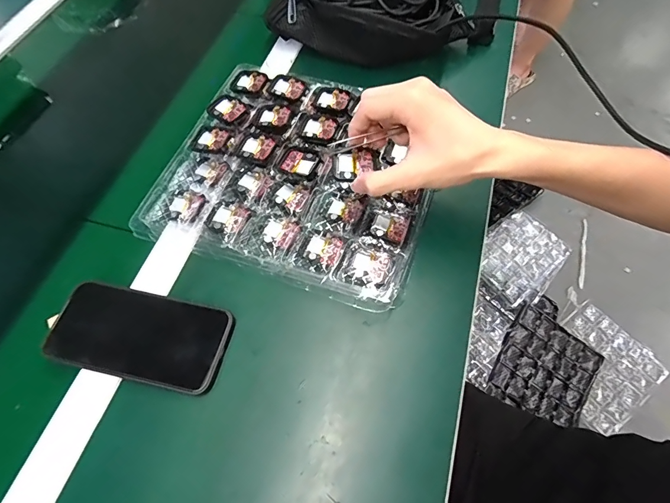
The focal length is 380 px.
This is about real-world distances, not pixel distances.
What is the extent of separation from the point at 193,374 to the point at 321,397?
11.6cm

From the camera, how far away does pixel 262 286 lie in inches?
14.68

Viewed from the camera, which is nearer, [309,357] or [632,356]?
[309,357]

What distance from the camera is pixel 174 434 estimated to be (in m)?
0.328

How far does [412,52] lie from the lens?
1.669ft

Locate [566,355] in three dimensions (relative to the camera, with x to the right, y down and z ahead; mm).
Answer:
(588, 264, 930)

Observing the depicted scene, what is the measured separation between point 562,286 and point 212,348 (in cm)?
108.3

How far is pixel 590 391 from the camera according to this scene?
0.945 meters

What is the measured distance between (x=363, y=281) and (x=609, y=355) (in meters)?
0.976

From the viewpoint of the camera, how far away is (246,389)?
13.47 inches

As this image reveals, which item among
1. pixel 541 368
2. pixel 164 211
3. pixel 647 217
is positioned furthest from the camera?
pixel 541 368

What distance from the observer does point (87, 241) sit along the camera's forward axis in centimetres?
43.3

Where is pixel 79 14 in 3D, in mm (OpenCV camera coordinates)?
(-497, -462, 761)

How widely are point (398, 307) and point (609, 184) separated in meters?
0.217

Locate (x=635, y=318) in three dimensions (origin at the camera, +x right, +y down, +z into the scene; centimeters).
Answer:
(85.8, 19.0, 103.2)

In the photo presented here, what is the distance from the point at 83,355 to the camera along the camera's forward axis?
346mm

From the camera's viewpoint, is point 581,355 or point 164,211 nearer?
point 164,211

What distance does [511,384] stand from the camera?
2.914ft

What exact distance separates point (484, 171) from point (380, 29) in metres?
0.260

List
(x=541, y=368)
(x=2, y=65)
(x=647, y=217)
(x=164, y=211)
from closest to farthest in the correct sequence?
(x=647, y=217) < (x=164, y=211) < (x=2, y=65) < (x=541, y=368)

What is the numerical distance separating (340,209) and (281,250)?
78 mm

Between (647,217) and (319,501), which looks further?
(647,217)

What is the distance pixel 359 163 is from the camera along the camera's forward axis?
37.0 cm
